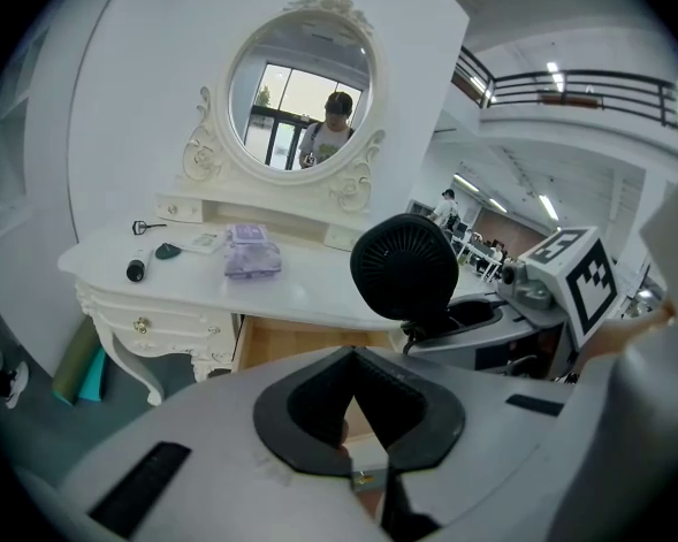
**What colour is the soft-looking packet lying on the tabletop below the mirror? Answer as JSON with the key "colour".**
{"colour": "purple"}

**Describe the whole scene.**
A white, ornate dressing table with an oval mirror stands against a white wall, with a few small items on top and a drawer pulled open. The black jaws of a gripper are in the foreground, and a person in a cap shows in the mirror. To the right is a large, bright room with a railing up high and some people in the distance.

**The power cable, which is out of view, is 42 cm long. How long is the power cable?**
42 cm

**Can you measure point (220, 243) to point (494, 184), in inches?**
210.6 inches

**what is distance between point (227, 242) and point (397, 196)
Use inches.**
24.3 inches

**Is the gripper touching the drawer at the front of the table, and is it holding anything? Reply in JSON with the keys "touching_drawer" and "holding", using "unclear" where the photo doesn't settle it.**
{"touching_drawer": "unclear", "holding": "unclear"}

**please estimate depth for point (363, 181)
Use inches.**
21.9 inches

**Next, the distance between the drawer floor at (287, 343) and point (363, 181). Use inches.**
21.6 inches

